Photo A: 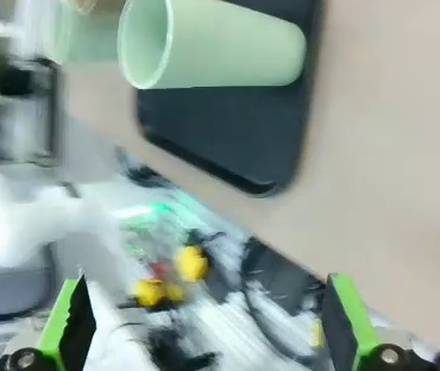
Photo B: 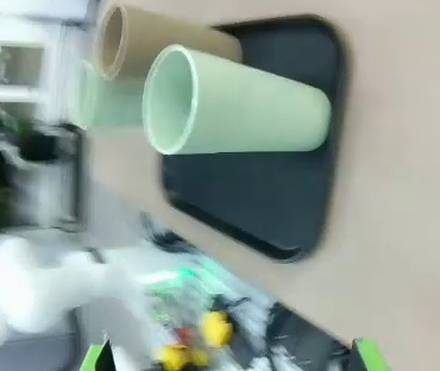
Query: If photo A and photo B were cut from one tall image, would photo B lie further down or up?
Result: up
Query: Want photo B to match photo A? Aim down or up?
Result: down
